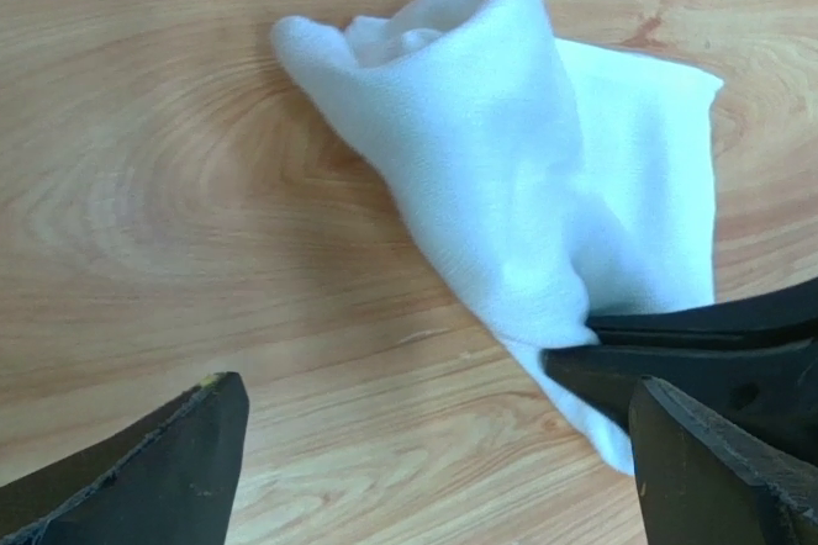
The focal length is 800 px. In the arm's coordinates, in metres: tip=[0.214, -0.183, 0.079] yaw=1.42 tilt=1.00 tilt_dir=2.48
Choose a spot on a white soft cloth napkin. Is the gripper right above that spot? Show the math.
White soft cloth napkin: at (532, 135)
Spot straight below the gripper: (267, 355)
Gap right in the picture ≈ 0.052 m
Gap up in the picture ≈ 0.056 m
Picture right, in the arm's axes = (cos(yaw), sin(yaw)) = (cos(1.42), sin(1.42)) = (0.150, 0.989)
Picture up, in the arm's axes = (-sin(yaw), cos(yaw)) = (-0.989, 0.150)
Move = gap right × picture right + gap up × picture up = 0.052 × (0.150, 0.989) + 0.056 × (-0.989, 0.150) = (-0.048, 0.060) m
New position = tip + move = (0.214, -0.183) + (-0.048, 0.060) = (0.166, -0.123) m
Distance to move = √((-0.048)² + 0.060²) = 0.077 m
Lined up (within 0.02 m)? 0.077 ≥ 0.02, so no
